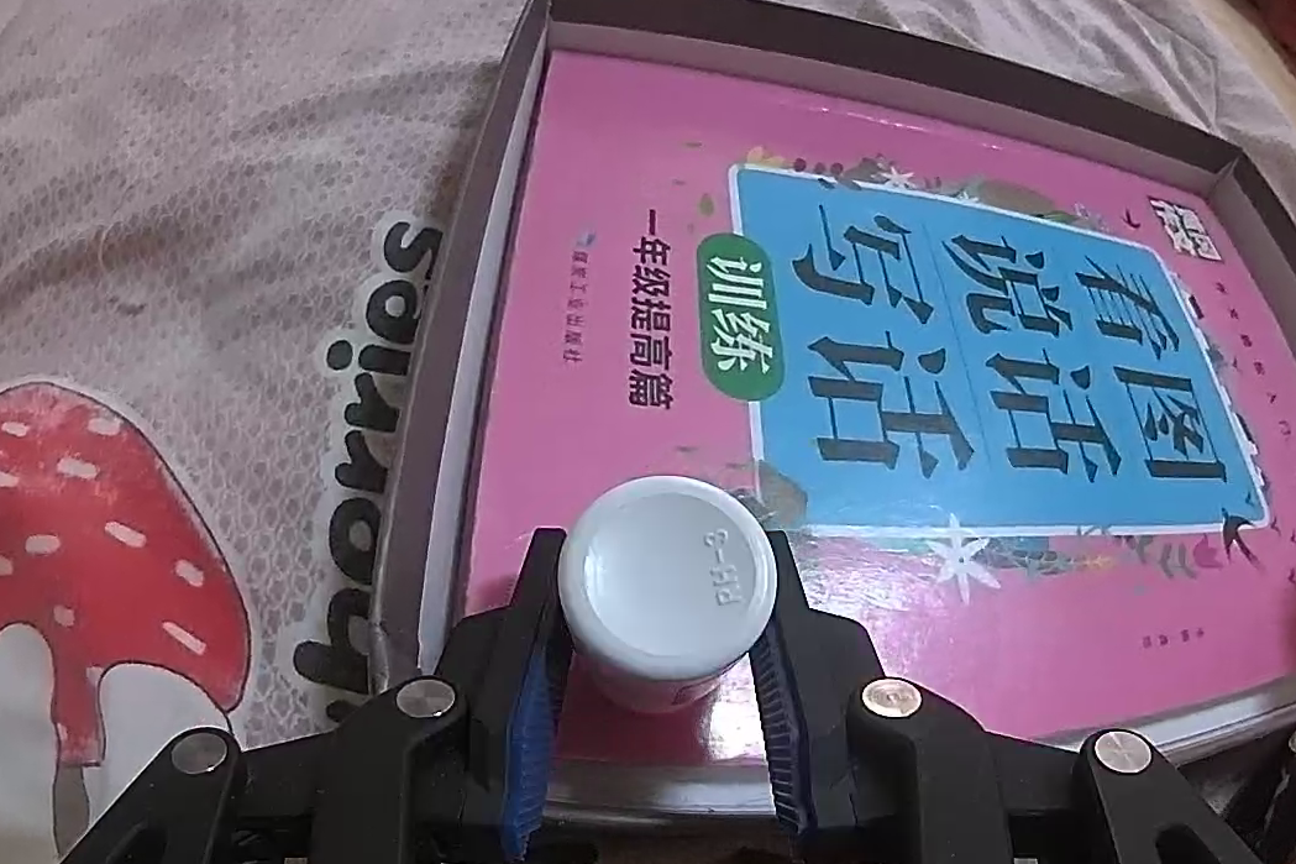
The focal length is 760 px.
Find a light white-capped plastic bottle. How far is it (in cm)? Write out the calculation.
Position in the image: (660, 591)
Endpoints: (585, 509), (738, 662)
Apparent size = √((738 − 585)² + (662 − 509)²) = 216 px
Real size ≈ 2.7 cm
Distance = focal length × real size ÷ apparent size = 760 × 2.7 ÷ 216 = 9.5 cm
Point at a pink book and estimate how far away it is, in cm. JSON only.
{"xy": [630, 200], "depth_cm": 20.2}
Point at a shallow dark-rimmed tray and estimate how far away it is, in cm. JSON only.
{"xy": [482, 200], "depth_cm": 16.6}
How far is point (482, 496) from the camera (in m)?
0.144
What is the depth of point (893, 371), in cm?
18.4
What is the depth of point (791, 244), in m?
0.204
